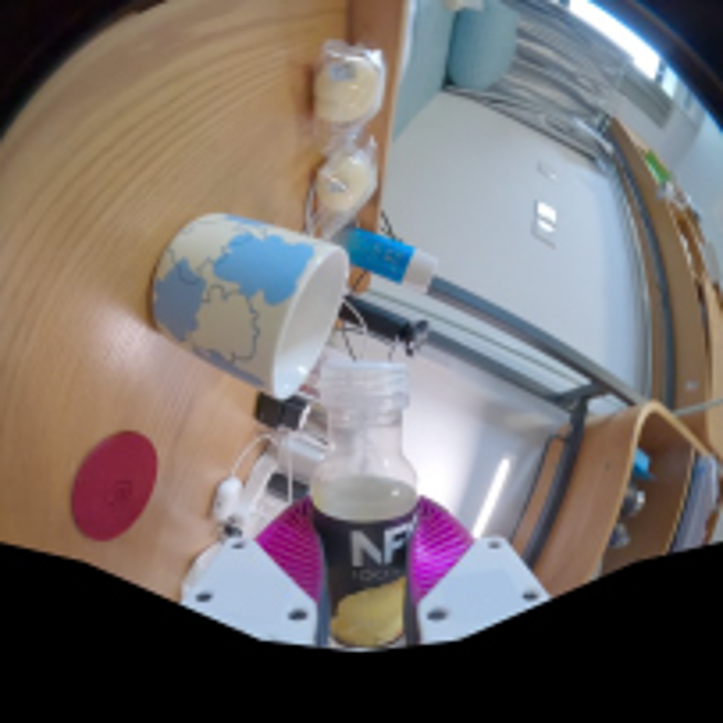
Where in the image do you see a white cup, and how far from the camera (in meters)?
(229, 297), 0.118 meters

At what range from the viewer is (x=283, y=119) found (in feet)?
0.520

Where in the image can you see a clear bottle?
(372, 507)

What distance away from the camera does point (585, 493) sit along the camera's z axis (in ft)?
1.262

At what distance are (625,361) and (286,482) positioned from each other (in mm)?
930

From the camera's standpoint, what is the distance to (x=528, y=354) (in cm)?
61.8

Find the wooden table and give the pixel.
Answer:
(122, 151)

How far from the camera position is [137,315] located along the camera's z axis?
129 mm

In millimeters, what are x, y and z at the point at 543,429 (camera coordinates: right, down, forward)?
(401, 147, 591)

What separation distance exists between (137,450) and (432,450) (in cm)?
51.8

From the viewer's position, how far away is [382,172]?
30.6 centimetres

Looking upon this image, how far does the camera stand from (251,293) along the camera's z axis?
0.116 meters

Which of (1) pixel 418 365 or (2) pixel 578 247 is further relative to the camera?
(2) pixel 578 247

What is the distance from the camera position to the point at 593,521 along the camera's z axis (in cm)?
32.7

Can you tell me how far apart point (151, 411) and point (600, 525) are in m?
0.557

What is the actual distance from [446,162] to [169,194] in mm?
950

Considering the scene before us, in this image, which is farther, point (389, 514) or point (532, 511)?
point (532, 511)

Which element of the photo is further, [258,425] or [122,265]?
[258,425]

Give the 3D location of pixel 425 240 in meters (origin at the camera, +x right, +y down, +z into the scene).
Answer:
(0.156, -0.297, 0.711)

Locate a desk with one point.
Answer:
[682, 283]

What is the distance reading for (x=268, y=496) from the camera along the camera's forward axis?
0.448 meters

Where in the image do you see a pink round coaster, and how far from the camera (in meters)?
(112,489), 0.133 meters
